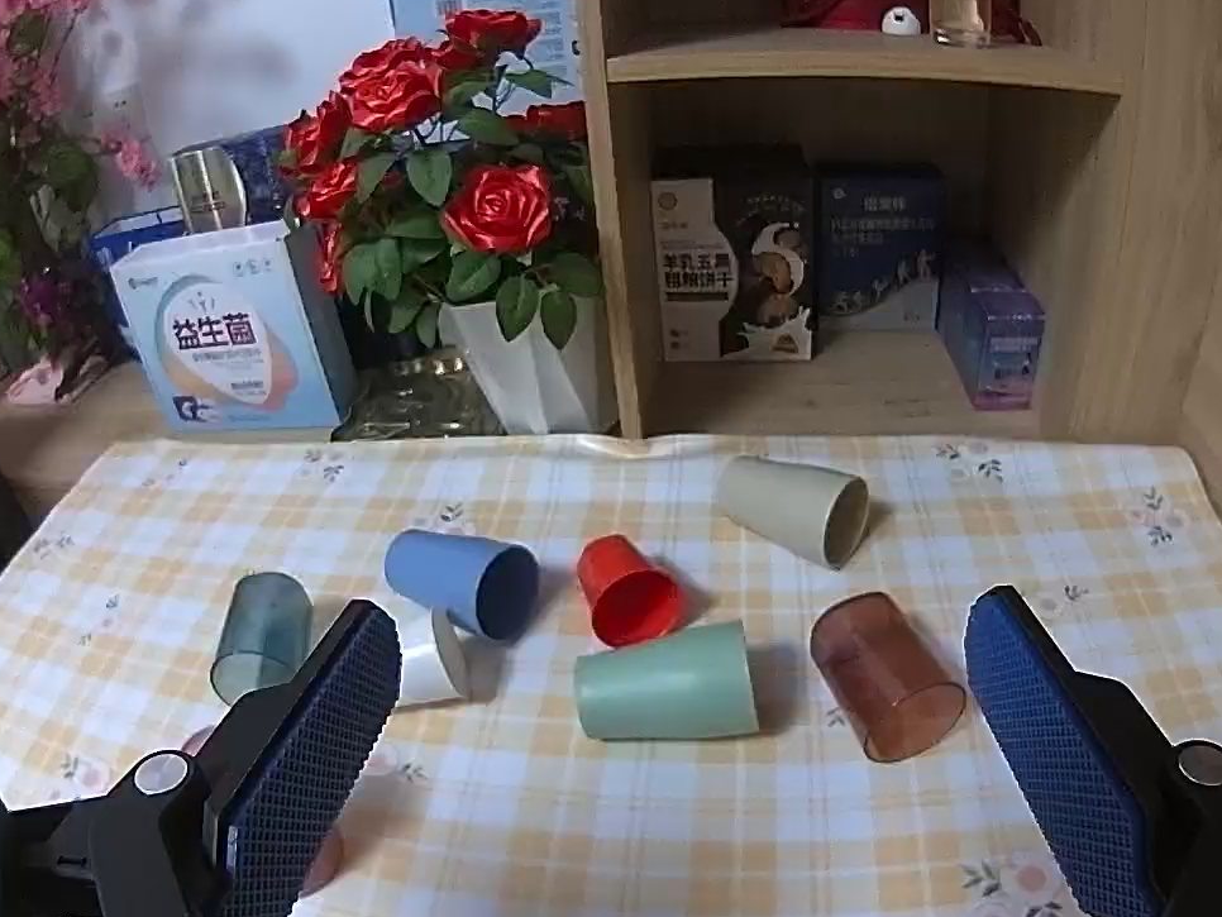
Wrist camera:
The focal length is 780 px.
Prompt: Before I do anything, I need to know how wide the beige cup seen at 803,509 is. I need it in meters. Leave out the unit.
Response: 0.062

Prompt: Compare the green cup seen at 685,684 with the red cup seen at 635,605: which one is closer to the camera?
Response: green cup

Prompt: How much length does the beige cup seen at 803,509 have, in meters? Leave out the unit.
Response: 0.122

